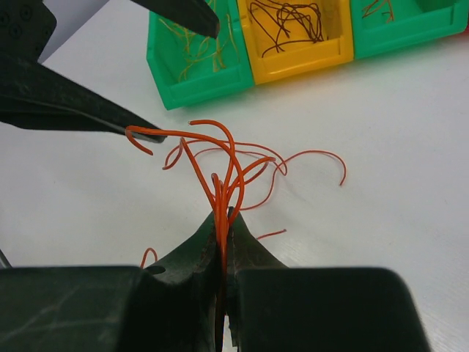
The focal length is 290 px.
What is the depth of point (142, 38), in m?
0.500
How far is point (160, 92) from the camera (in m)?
0.366
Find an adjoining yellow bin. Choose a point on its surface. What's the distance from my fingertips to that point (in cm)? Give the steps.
Where the fingertips would meet: at (225, 215), depth ≈ 14.9 cm
Adjoining yellow bin: at (295, 37), depth ≈ 40.6 cm
Forward = object depth - fingertip depth = 40.6 - 14.9 = 25.7 cm
Right of the fingertips ≈ 8.9 cm
Down from the fingertips ≈ -21.8 cm
Total distance = √(forward² + right² + down²) = √(25.7² + 8.9² + (-21.8)²) = 34.9 cm
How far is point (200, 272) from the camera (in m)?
0.071
